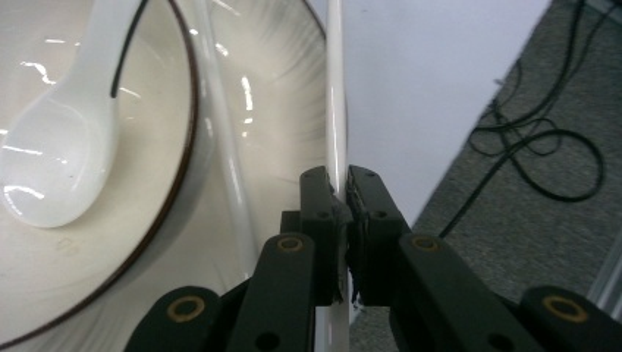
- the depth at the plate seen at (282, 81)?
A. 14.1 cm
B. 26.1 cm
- A
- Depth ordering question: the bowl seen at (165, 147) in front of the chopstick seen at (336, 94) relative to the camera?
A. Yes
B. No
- B
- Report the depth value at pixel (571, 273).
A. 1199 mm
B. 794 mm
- B
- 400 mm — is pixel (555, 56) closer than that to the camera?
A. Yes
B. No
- B
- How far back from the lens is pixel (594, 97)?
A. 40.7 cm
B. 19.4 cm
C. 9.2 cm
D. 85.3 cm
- D
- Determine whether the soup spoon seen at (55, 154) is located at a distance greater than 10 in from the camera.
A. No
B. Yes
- A
